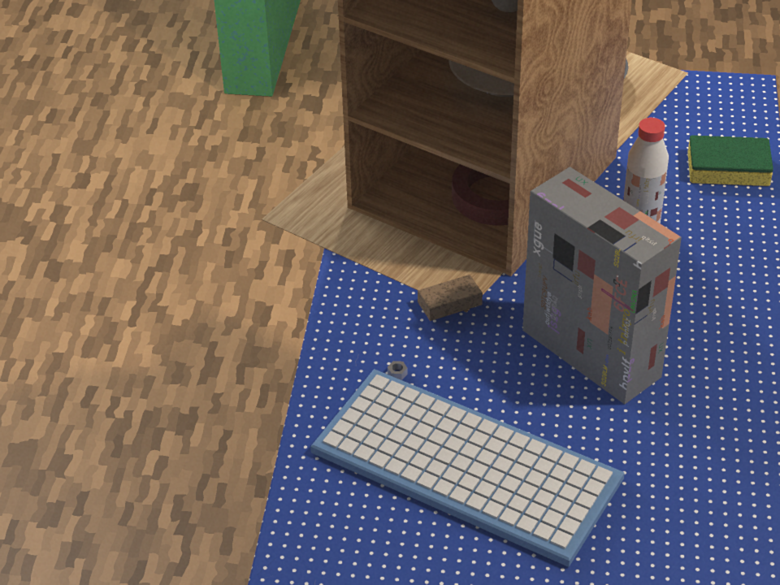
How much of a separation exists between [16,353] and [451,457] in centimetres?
166.8

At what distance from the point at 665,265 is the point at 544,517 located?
0.931 ft

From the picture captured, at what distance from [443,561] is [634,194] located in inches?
21.64

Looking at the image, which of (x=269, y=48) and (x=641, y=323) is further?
(x=269, y=48)

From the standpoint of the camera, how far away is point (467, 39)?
1749 mm

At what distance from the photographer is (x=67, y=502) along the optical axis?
112.38 inches

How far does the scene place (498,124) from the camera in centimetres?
186.3

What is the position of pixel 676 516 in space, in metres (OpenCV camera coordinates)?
(0.290, 0.227, 1.622)

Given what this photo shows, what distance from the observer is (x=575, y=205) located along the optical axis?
1660 mm

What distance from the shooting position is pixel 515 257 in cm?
187.4

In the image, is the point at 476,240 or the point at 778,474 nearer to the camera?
the point at 778,474

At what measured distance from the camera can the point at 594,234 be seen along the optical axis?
1630mm

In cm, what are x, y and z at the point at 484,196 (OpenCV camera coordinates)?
(11.7, -11.9, 198.3)

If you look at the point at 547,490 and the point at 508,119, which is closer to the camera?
the point at 547,490

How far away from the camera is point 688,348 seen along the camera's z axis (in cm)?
179.6

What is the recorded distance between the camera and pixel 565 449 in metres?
1.671

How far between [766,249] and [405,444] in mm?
537
